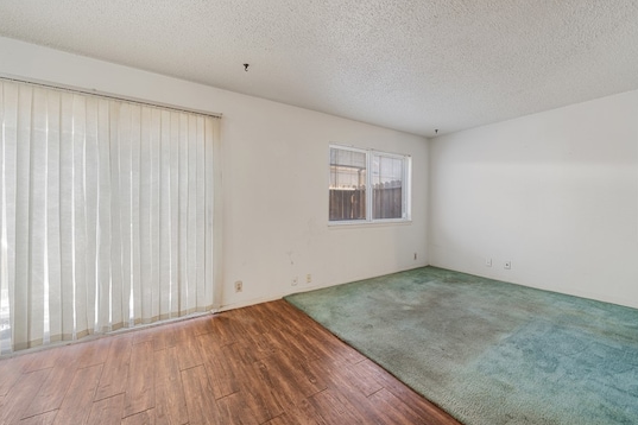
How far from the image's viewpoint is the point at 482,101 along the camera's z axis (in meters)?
3.17

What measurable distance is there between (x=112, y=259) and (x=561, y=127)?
5.46m

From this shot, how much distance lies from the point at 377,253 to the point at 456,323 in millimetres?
1821

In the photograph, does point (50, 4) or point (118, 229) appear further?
point (118, 229)

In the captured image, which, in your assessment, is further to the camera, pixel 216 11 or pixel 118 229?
pixel 118 229

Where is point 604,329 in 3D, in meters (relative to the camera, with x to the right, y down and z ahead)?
(2.78, 1.14, 2.43)

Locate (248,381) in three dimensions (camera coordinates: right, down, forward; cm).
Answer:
(-48, 117, 182)

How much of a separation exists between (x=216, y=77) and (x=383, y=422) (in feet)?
10.5

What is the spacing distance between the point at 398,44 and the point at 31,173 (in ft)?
10.3

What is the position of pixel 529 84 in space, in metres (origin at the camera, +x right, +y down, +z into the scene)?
(2.27, -1.37, 2.72)

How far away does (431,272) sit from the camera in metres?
4.53

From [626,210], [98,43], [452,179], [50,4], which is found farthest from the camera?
[452,179]

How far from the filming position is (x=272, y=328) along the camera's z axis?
259cm

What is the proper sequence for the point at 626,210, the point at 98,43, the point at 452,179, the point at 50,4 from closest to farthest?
1. the point at 50,4
2. the point at 98,43
3. the point at 626,210
4. the point at 452,179

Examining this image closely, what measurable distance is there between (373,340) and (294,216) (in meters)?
1.80

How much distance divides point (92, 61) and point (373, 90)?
2685 millimetres

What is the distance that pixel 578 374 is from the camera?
5.89ft

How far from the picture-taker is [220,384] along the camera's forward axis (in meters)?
1.80

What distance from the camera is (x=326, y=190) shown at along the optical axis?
3757mm

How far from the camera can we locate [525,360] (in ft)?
6.47

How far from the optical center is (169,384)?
1.81m

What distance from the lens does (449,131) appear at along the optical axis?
451cm

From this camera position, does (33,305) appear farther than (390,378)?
Yes
